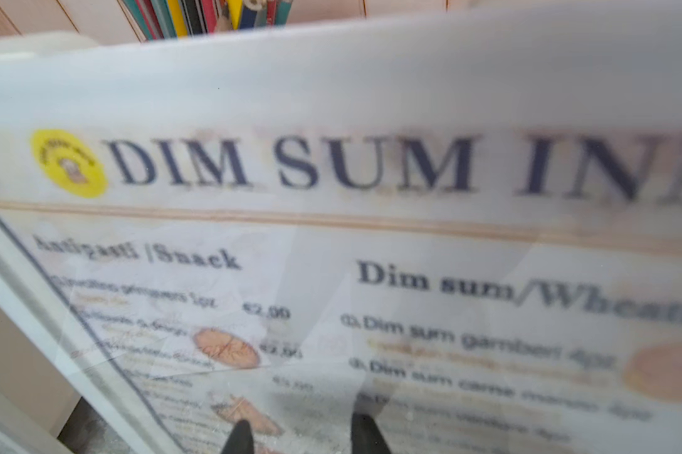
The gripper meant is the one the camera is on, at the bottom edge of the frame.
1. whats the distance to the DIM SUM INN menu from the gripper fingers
Something like 2.5 inches.
